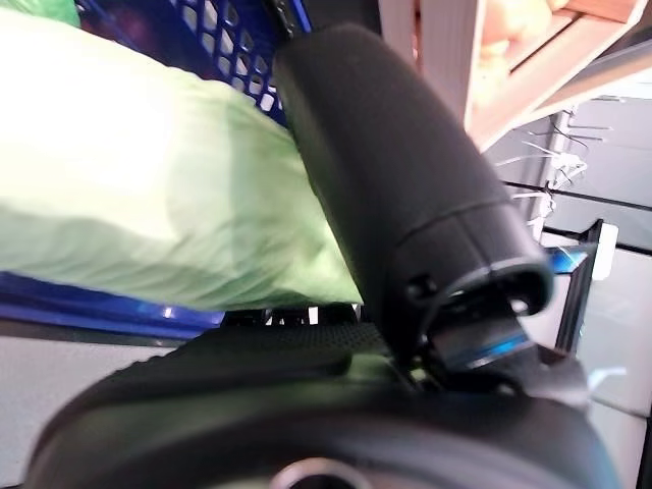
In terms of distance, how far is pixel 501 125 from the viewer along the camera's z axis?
38.4 cm

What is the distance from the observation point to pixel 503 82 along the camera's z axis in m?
0.408

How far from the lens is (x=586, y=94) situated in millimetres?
438

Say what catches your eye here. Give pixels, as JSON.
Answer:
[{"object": "cabbage", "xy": [154, 195]}]
